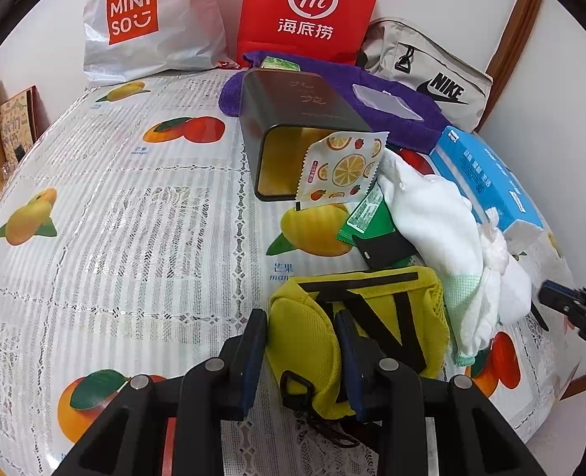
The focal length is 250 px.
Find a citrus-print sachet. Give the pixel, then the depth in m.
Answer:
[340, 169], 0.163 m

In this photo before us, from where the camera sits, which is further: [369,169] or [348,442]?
[369,169]

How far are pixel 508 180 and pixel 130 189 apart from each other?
36.4 centimetres

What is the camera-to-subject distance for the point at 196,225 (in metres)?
0.154

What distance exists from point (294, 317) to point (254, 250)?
60mm

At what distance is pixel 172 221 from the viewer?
152mm

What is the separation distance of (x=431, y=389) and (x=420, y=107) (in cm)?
49.0

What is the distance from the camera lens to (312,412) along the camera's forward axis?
0.304 feet

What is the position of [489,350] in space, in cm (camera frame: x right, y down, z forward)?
(15.1, 8.4, 13.6)

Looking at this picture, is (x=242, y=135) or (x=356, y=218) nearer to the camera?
(x=356, y=218)

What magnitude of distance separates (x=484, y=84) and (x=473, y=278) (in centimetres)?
59.2

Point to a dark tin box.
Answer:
(303, 120)

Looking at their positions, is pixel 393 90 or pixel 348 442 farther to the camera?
pixel 393 90

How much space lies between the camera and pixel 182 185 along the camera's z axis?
17.3cm

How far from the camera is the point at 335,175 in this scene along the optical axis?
0.546 ft

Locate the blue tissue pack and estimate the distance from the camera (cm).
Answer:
(484, 177), 20.3 cm

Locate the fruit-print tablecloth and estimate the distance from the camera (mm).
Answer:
[118, 222], 143 mm

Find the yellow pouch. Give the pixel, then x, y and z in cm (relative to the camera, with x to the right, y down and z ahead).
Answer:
[307, 337], at (0.6, 4.0, 9.5)

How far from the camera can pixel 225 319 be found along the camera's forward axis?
122 millimetres

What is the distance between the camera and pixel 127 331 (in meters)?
0.104

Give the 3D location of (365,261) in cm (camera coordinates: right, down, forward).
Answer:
(4.8, 1.5, 16.2)

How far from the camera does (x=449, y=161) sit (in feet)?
0.837

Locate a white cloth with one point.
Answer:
[431,222]
